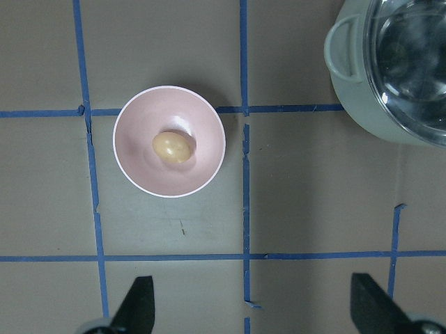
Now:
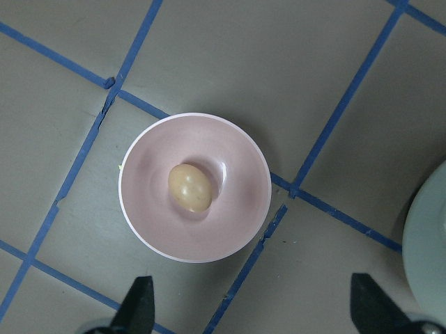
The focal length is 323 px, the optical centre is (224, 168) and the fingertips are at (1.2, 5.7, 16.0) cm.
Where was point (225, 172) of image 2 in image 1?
[190, 124]
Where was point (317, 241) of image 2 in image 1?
[283, 135]
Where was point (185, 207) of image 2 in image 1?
[174, 161]
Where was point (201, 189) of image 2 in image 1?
[179, 143]
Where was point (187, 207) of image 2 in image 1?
[176, 160]
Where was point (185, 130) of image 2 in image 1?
[145, 111]
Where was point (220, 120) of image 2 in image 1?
[156, 88]
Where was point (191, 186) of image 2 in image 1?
[171, 145]
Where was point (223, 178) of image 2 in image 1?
[191, 129]
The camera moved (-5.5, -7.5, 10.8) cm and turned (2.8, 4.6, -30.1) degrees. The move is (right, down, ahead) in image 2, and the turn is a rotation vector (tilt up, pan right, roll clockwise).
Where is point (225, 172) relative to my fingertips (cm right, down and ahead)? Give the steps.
In image 1: (190, 124)
Lens distortion: small
Without the rotation = (190, 124) rotated by (-2.8, -4.6, 30.1) degrees = (188, 121)
Disparity in y = 121 - 172 = -51 px
Pixels from centre = 121 - 168 = -47 px
Depth = (focal length * move down - pixels from centre * move ahead) / disparity = (323 * (-7.5) - (-47) * 10.8) / (-51) = (-2422.5 - (-507.6)) / (-51) = -1914.9 / (-51) = 37.5 cm
Right of the camera = (x - centre x) * depth / focal length = (225 - 224) * 37.5 / 323 = 0.1 cm
Down from the camera = (y - centre y) * depth / focal length = (172 - 168) * 37.5 / 323 = 0.5 cm
Offset = (right, down, depth) - fingertips = (0.1, 0.5, 37.5) - (1.2, 5.7, 16.0) = (-1.1, -5.2, 21.5) cm
Between the fingers? no
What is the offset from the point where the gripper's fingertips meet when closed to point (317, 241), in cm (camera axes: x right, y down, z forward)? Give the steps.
In image 1: (283, 135)
Lens distortion: small
Without the rotation = (283, 135) rotated by (-2.8, -4.6, 30.1) degrees = (262, 177)
Disparity in y = 177 - 241 = -64 px
Pixels from centre = 177 - 168 = 9 px
Depth = (focal length * move down - pixels from centre * move ahead) / disparity = (323 * (-7.5) - 9 * 10.8) / (-64) = (-2422.5 - 97.2) / (-64) = -2519.7 / (-64) = 39.4 cm
Right of the camera = (x - centre x) * depth / focal length = (317 - 224) * 39.4 / 323 = 11.3 cm
Down from the camera = (y - centre y) * depth / focal length = (241 - 168) * 39.4 / 323 = 8.9 cm
Offset = (right, down, depth) - fingertips = (11.3, 8.9, 39.4) - (1.2, 5.7, 16.0) = (10.1, 3.2, 23.4) cm
Between the fingers? no
